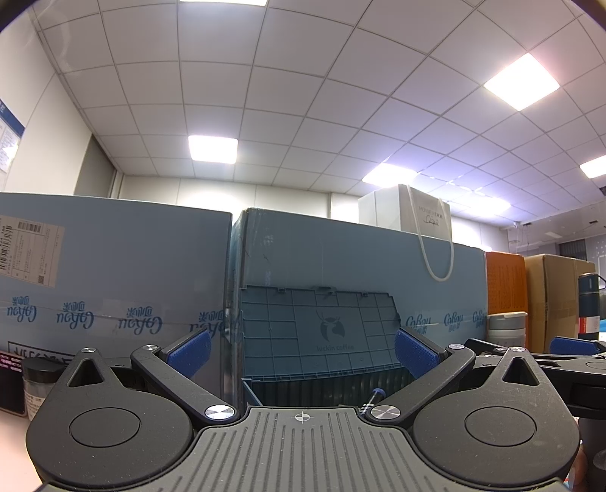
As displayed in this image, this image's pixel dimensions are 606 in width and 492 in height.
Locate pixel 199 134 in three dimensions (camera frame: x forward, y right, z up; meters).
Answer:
(2.755, -1.161, 1.411)

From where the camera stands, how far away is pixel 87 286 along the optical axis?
253mm

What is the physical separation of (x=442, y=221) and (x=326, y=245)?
267mm

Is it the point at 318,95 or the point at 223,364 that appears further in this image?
the point at 318,95

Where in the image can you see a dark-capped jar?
[36, 386]

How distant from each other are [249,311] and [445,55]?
7.455 ft

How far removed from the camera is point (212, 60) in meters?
1.70

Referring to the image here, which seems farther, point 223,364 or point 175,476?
point 223,364

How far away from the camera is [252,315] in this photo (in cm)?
28.0

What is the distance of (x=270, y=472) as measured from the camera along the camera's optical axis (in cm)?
4.3

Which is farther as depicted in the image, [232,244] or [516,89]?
[516,89]

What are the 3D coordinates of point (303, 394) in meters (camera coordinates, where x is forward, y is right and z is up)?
(0.259, -0.001, -0.131)

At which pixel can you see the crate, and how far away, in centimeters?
[326, 392], 26.8 centimeters

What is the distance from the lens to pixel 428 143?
2.76 metres

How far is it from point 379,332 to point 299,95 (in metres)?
2.42

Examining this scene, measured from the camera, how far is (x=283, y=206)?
4.15 metres

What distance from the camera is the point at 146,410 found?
0.188 feet

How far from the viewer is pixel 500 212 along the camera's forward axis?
4.47 meters

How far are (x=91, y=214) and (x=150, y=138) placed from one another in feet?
10.54
